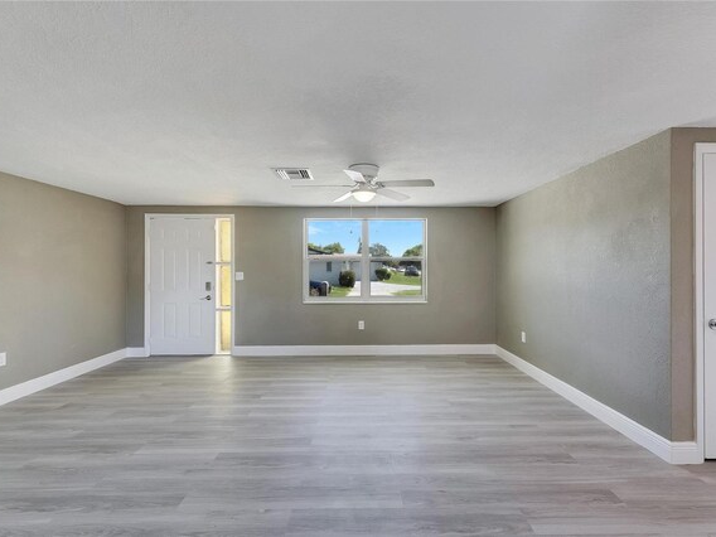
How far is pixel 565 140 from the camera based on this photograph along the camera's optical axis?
108 inches

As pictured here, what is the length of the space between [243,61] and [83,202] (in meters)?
4.30

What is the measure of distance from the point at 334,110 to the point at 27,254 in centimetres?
385

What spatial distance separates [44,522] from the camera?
1988 mm

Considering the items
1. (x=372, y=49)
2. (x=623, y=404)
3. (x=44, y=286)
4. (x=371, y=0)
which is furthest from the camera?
(x=44, y=286)

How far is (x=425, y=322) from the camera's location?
576 cm

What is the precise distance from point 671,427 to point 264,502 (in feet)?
8.86

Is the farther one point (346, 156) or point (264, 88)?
point (346, 156)

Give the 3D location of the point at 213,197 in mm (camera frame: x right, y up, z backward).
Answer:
(-1899, 940, -4978)

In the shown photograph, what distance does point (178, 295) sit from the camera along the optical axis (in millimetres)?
5738

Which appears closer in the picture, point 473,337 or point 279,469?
point 279,469

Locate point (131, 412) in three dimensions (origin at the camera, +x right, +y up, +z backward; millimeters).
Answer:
(-2076, -1326, -3486)

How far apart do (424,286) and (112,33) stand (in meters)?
4.92

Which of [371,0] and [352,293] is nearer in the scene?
[371,0]

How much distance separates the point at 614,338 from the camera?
120 inches

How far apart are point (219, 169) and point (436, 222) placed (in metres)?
3.36

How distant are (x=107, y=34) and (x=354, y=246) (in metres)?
4.49

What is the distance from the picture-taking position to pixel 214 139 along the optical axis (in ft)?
8.98

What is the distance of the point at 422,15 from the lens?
140 cm

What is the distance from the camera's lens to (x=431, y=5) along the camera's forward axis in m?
1.34

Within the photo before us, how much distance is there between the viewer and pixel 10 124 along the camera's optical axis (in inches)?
97.1

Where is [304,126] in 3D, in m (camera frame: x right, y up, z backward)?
(-0.35, 0.93, -2.47)

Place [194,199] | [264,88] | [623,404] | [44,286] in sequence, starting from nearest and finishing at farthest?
[264,88] < [623,404] < [44,286] < [194,199]
